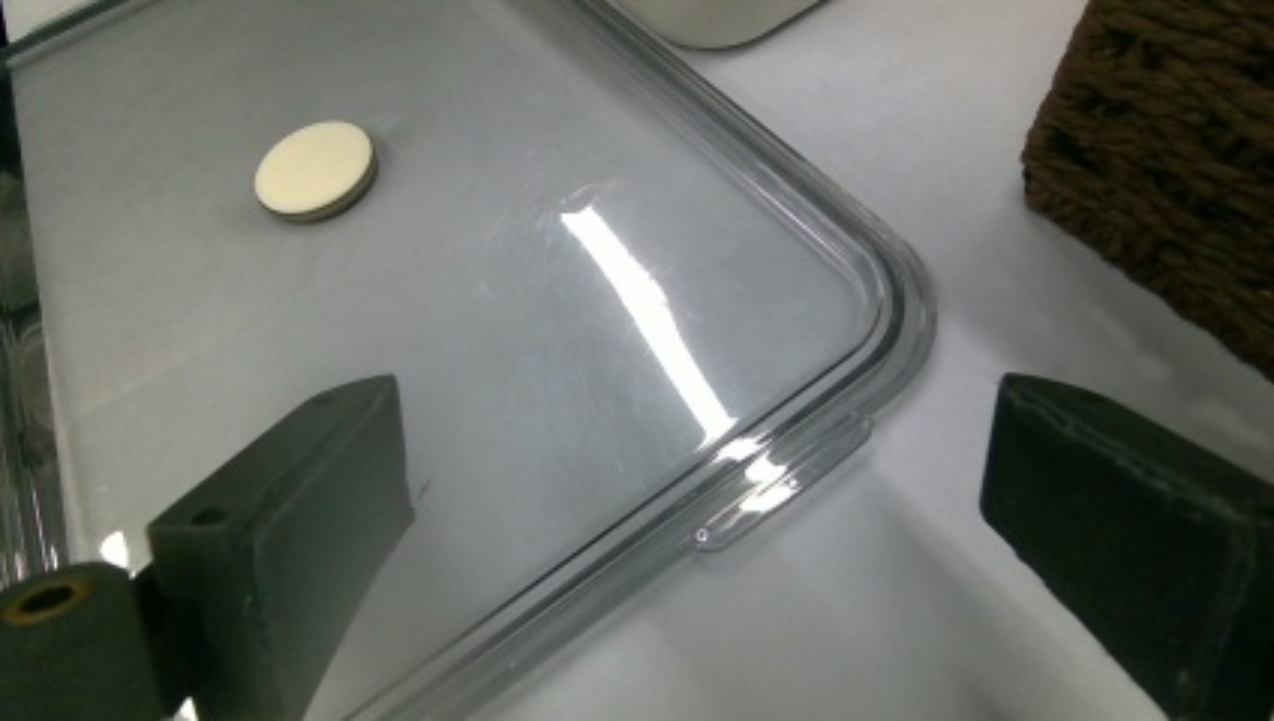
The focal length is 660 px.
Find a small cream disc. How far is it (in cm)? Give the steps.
Position in the image: (313, 169)
Opposite edges: (259, 200), (374, 143)
Apparent size = √((374 − 259)² + (200 − 143)²) = 128 px
Real size ≈ 3.6 cm
Depth = focal length × real size / apparent size = 660 × 3.6 / 128 = 18.6 cm
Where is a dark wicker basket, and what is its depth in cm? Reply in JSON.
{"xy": [1188, 166], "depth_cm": 11.6}
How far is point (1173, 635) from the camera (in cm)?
6.3
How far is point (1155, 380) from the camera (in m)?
0.127
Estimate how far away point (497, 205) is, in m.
0.175
